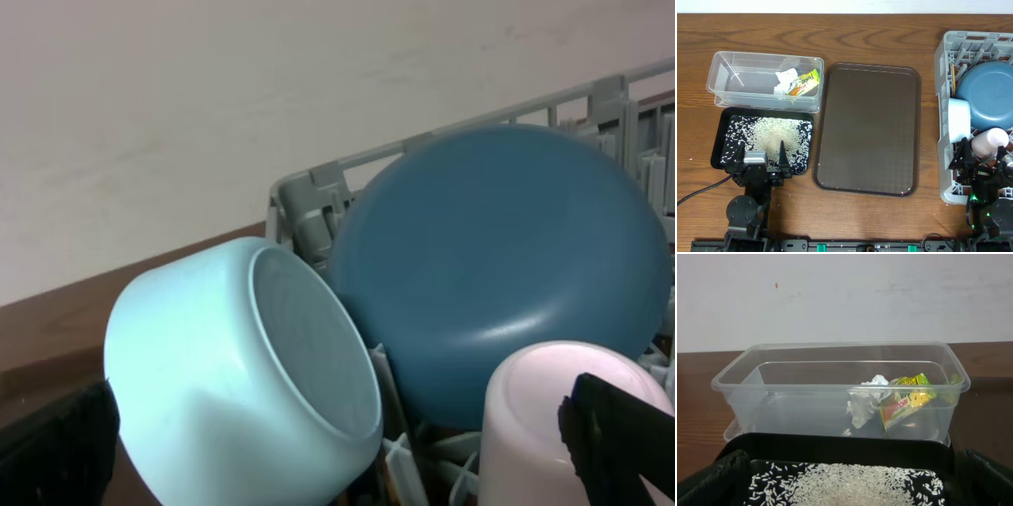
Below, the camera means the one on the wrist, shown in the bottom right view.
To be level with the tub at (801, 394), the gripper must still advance 17 centimeters.
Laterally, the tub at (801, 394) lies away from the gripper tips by 6 centimeters to the left.
